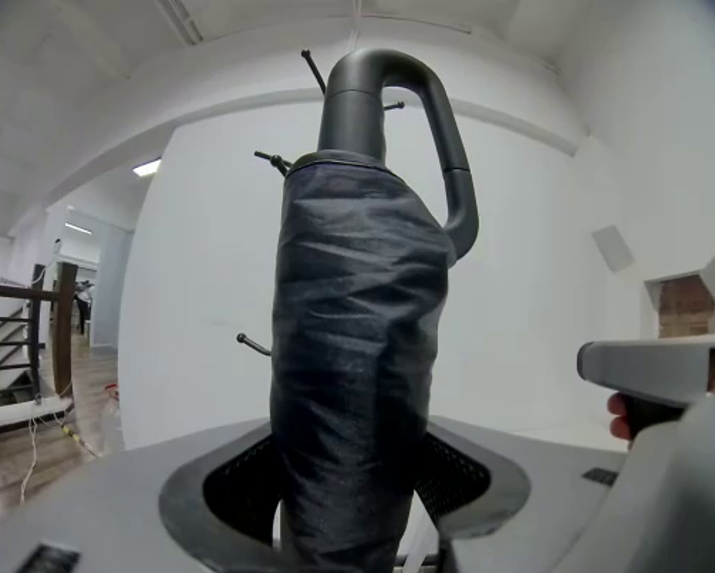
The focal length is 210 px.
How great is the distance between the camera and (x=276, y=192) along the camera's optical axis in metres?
0.816

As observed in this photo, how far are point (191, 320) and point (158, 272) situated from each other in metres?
0.328

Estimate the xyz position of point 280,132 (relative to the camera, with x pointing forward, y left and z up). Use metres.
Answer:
(0.880, 0.353, 0.738)

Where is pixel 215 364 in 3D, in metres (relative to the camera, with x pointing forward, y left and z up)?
(0.697, 0.549, -0.295)

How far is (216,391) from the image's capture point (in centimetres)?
67.6

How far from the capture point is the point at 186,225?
81.1 cm

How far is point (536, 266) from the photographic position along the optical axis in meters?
0.739

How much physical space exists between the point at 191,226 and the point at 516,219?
1.403 m

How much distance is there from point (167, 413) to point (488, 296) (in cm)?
142.4

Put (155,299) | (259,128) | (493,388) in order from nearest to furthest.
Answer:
(493,388)
(155,299)
(259,128)

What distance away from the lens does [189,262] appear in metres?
0.777

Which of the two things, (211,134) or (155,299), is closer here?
(155,299)

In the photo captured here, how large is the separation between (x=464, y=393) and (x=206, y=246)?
1156mm

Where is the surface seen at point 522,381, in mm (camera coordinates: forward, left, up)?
(661, -635, -349)

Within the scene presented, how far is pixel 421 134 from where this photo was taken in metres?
0.854

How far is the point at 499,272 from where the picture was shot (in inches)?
29.02

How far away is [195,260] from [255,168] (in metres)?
0.481

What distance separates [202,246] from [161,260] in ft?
0.858

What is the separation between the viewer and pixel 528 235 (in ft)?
2.501

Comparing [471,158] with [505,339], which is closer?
[505,339]

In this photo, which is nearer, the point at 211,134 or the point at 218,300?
the point at 218,300

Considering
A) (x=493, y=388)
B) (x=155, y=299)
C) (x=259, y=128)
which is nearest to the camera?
(x=493, y=388)

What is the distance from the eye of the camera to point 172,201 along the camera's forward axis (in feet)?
2.764
